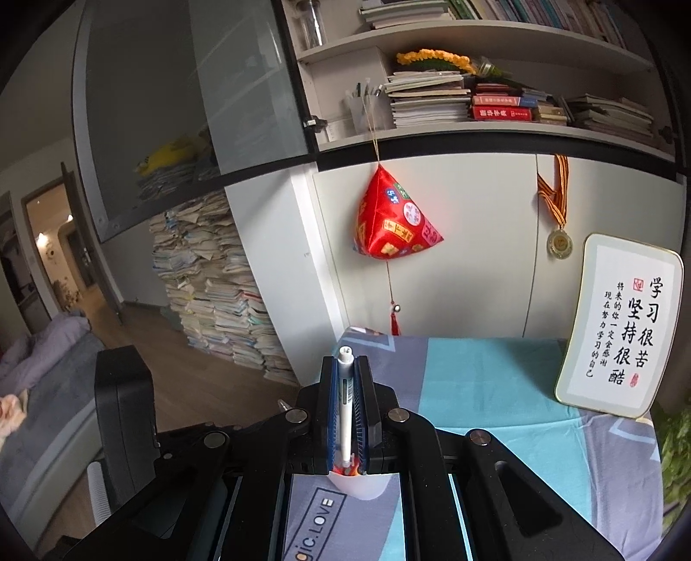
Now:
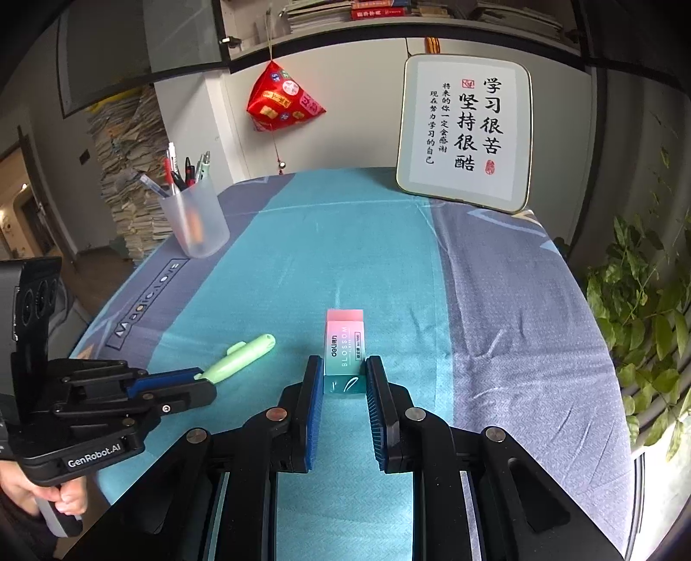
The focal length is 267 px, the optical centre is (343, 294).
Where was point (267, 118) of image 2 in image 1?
[386, 255]
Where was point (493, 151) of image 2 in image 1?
[641, 365]
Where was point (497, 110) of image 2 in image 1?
[654, 319]
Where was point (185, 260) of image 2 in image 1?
[340, 498]
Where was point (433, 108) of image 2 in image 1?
[605, 314]
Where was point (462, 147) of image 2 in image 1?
[619, 361]
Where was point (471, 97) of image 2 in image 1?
[638, 303]
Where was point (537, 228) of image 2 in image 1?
[650, 431]
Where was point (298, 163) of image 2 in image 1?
[403, 293]
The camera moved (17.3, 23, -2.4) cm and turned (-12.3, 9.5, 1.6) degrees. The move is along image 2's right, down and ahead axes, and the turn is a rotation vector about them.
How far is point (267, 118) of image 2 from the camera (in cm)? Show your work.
In image 1: (386, 255)
Lens distortion: too large to triangulate
Estimated depth: about 50.8 cm
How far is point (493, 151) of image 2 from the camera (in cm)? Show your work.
In image 1: (641, 365)
Lens distortion: too large to triangulate
Estimated depth: about 27.6 cm
